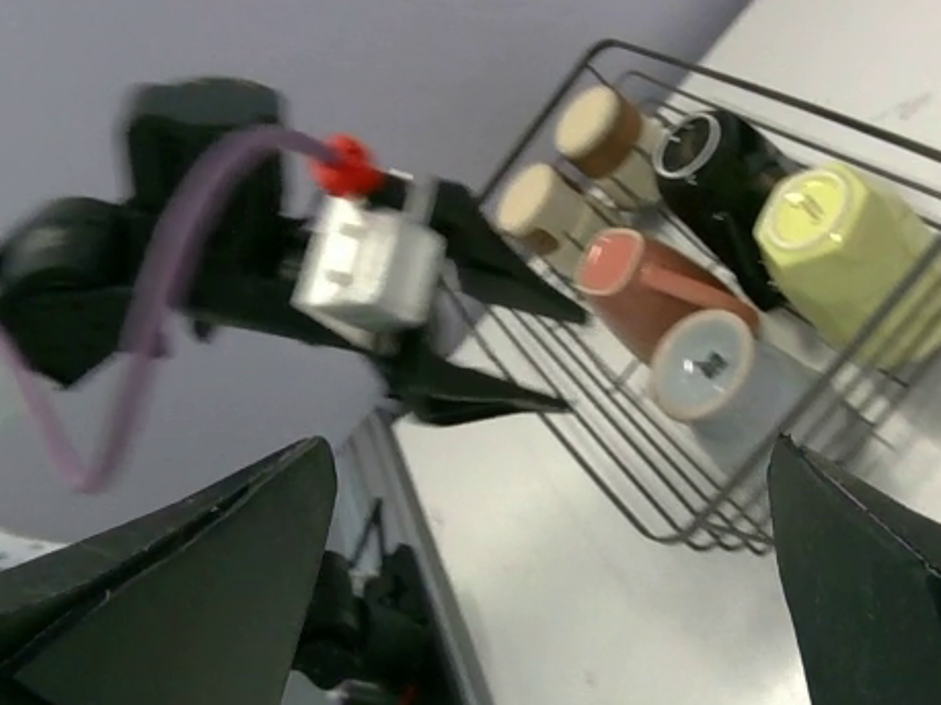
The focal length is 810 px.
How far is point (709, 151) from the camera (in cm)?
49.1
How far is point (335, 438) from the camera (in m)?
0.901
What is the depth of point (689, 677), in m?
0.505
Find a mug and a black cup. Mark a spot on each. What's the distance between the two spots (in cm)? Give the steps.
Mug: at (640, 284), depth ≈ 51.0 cm
Black cup: at (718, 167), depth ≈ 49.3 cm
Offset in the image plane ≈ 8.4 cm
Depth offset = 51.0 - 49.3 = 1.7 cm
Distance = sqrt(offset in the image plane^2 + depth offset^2) = sqrt(8.4^2 + 1.7^2) = 8.6 cm
